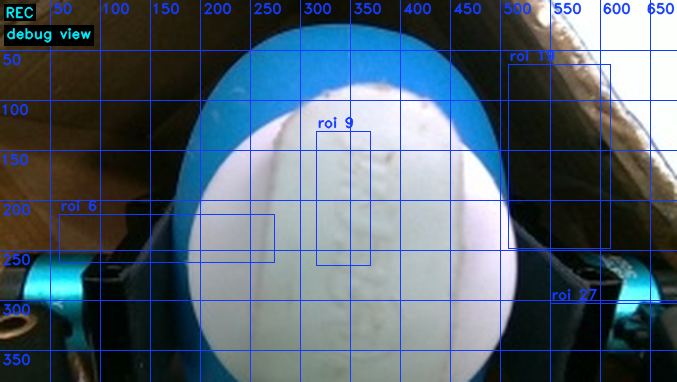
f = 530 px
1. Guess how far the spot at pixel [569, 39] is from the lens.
79 millimetres
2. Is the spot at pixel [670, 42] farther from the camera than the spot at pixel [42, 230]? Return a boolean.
true
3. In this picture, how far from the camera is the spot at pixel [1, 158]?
109 millimetres
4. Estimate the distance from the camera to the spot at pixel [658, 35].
249 millimetres
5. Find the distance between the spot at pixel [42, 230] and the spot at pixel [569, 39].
106 millimetres
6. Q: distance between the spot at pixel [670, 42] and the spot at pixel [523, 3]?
210 millimetres
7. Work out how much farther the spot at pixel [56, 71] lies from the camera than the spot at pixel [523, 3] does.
43 millimetres
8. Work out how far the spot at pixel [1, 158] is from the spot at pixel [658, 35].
263 millimetres
